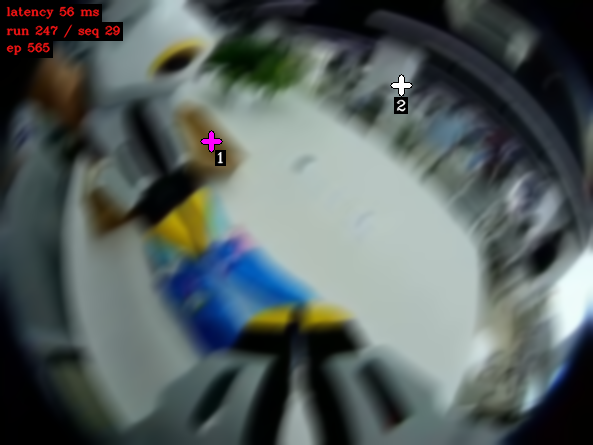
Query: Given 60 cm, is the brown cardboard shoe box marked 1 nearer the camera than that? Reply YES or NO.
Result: YES.
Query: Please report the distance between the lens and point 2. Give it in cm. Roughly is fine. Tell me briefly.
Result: About 373 cm from the camera.
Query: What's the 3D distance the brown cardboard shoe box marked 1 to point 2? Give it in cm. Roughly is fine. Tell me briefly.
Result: My estimate is 557 cm.
